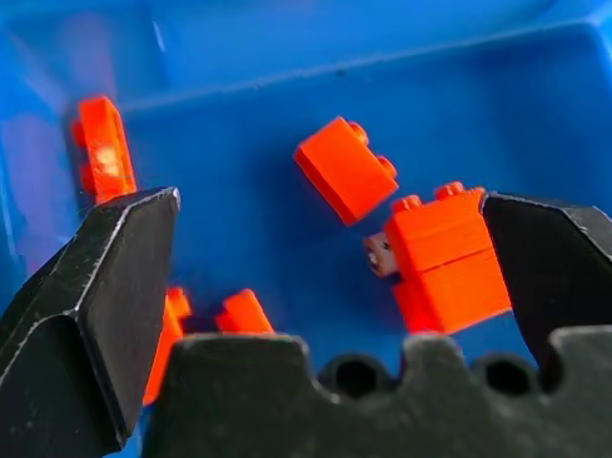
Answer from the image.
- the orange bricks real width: 22 mm
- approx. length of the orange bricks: 30 mm
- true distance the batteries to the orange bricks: 31 mm
